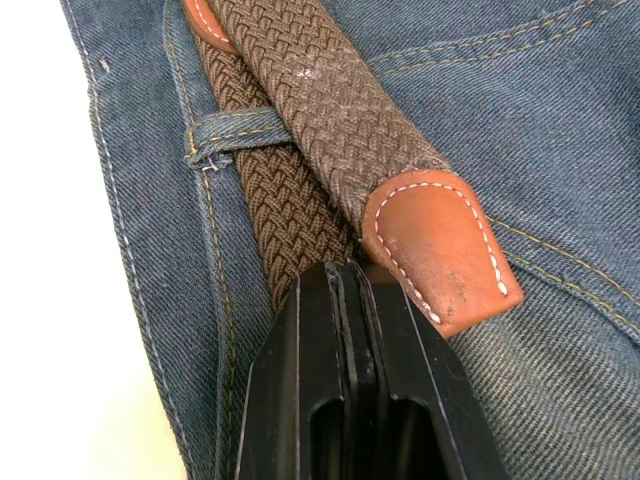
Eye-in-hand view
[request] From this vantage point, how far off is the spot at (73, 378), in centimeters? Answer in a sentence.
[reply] Seen from the camera, the spot at (73, 378) lies at a depth of 10.1 cm.
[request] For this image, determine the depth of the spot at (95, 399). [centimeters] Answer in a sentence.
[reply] The distance between the lens and the spot at (95, 399) is 9.9 cm.
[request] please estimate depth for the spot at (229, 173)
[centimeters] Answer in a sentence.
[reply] The spot at (229, 173) lies at roughly 10.8 cm from the camera.
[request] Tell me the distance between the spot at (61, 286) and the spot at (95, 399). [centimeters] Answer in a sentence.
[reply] The spot at (61, 286) and the spot at (95, 399) sit about 3.4 cm from each other.
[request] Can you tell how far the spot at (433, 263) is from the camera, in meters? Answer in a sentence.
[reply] From the viewpoint of this photo, the spot at (433, 263) is 0.085 m away.
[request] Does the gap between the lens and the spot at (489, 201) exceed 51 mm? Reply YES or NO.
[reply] YES
